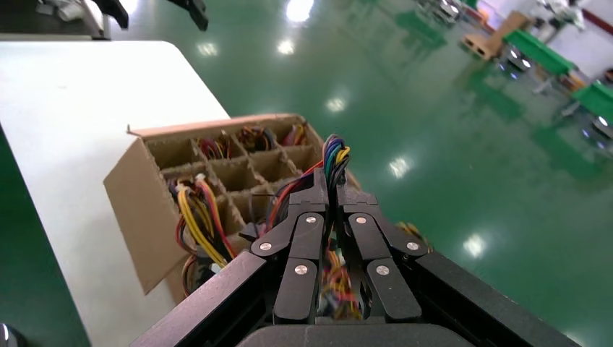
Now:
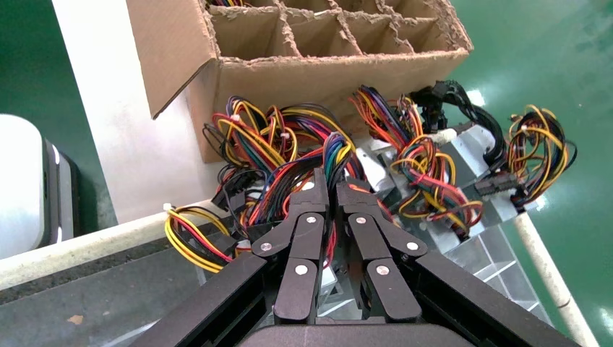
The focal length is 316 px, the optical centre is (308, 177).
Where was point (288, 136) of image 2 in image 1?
hidden
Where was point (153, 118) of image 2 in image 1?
[146, 294]
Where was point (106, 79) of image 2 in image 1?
[86, 258]
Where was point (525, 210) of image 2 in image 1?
hidden
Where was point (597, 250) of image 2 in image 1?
[524, 290]
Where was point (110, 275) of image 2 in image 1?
out of view
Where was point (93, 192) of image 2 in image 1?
out of view
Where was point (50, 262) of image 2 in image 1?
out of view
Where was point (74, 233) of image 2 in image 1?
out of view
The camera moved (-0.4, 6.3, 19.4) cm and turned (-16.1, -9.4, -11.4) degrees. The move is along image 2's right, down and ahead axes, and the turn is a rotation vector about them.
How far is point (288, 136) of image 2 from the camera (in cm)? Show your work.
In image 1: hidden, so can't triangulate
Depth ≈ 35.8 cm
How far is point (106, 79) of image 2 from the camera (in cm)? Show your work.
In image 1: (86, 258)
Lens distortion: small
Without the rotation = (86, 258) rotated by (16.1, 9.4, 11.4) degrees = (156, 129)
Disparity in x = 156 - 106 = 50 px
Pixels from centre = 156 - 308 = -152 px
Depth = (focal length * move right - pixels from centre * move ahead) / disparity = (316 * (-0.4) - (-152) * 19.4) / 50 = (-126.4 - (-2948.8)) / 50 = 2822.4 / 50 = 56.4 cm
